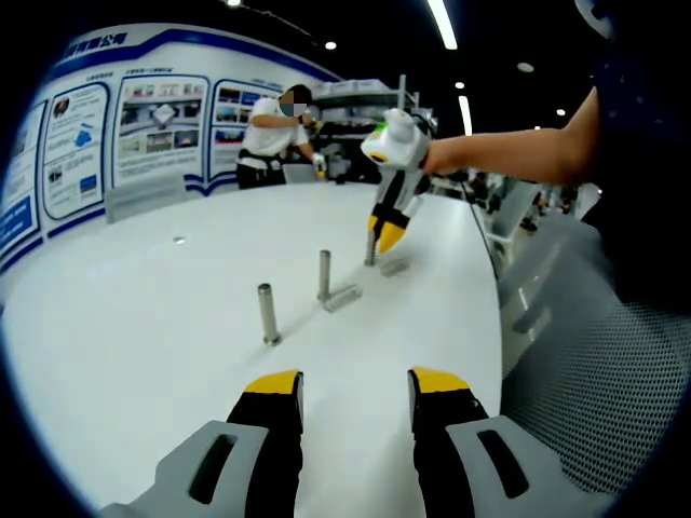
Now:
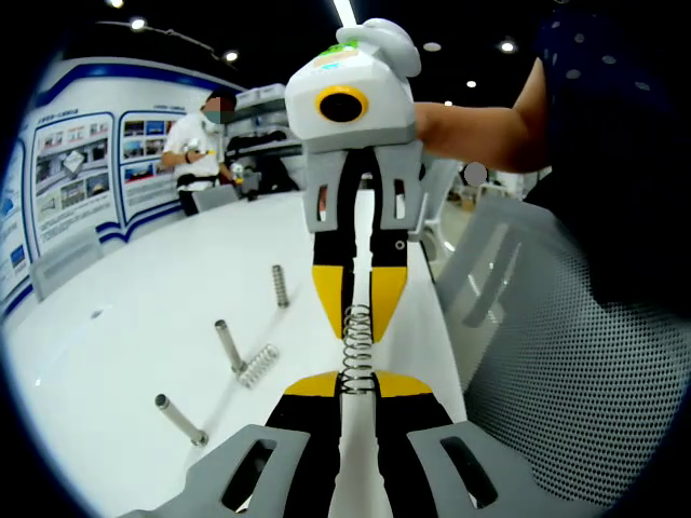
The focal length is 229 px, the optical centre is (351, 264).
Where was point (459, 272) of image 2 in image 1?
[517, 278]
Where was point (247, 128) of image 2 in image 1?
[342, 116]
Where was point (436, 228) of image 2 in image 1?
[508, 247]
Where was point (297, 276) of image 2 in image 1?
hidden
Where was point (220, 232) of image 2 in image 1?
[309, 203]
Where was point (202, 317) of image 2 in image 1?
[291, 260]
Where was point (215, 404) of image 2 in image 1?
[292, 321]
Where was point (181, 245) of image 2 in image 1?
[270, 206]
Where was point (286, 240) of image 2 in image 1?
hidden
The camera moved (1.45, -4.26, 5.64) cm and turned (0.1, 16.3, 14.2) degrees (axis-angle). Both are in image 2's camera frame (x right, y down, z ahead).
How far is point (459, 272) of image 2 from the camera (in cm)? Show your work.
Same point in image 1: (517, 278)
Lens distortion: too large to triangulate
Depth ~ 29.6 cm
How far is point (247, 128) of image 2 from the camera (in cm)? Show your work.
Same point in image 1: (342, 116)
Lens distortion: too large to triangulate
Depth ~ 307.6 cm
